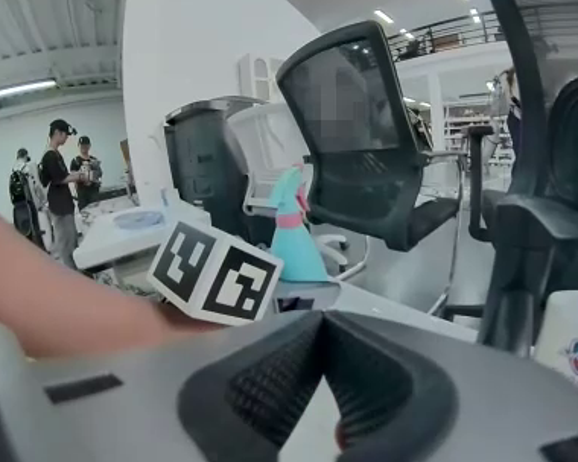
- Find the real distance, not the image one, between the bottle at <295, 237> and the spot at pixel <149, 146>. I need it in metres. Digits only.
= 1.58
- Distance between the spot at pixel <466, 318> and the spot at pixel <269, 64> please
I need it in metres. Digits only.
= 3.05
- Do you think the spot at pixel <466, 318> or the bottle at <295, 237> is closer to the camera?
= bottle at <295, 237>
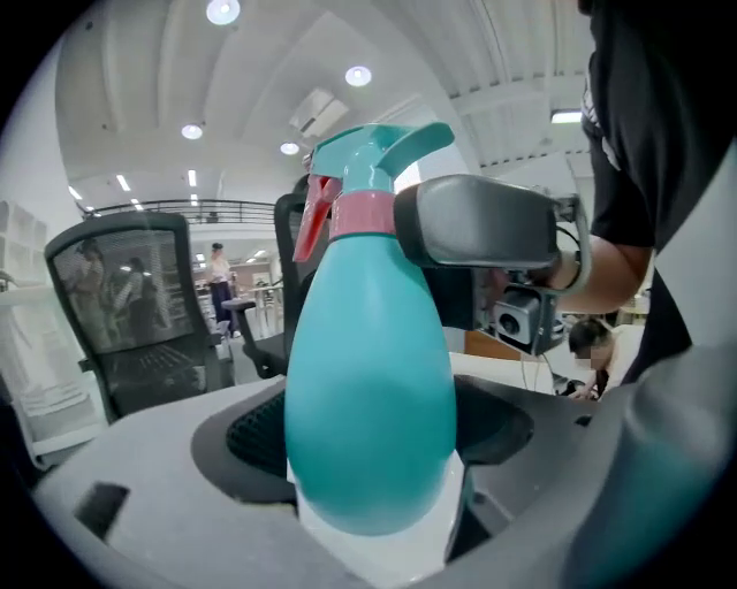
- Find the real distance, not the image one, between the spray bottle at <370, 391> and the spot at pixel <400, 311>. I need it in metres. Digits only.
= 0.04
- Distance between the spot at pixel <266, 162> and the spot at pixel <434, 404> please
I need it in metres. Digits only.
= 6.77
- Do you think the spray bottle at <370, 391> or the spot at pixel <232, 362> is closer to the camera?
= spray bottle at <370, 391>
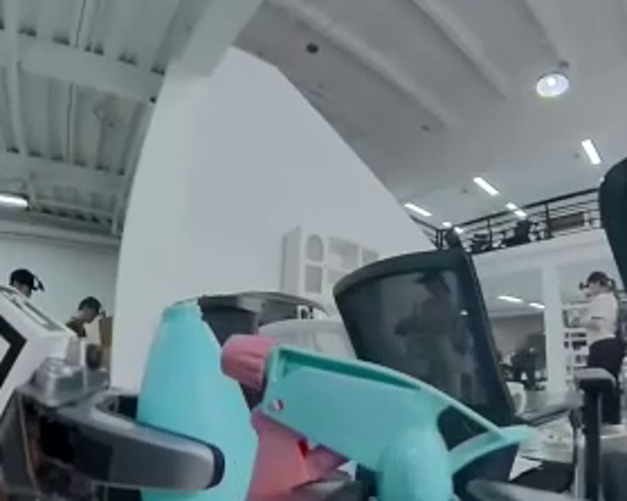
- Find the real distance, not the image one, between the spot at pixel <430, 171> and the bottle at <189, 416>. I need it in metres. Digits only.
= 6.93
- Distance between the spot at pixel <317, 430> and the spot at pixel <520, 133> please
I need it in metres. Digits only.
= 6.52
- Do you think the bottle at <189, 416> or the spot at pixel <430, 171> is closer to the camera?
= bottle at <189, 416>
